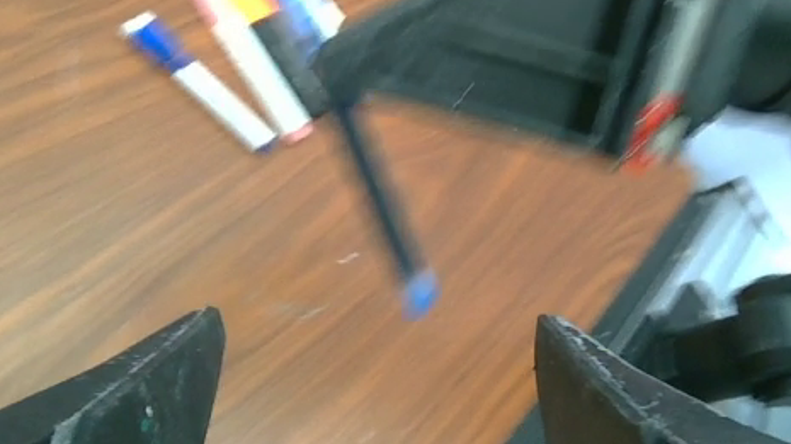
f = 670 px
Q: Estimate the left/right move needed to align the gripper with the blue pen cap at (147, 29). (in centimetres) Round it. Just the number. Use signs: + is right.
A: -15
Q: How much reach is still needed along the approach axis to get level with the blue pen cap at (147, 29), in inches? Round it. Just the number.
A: 11
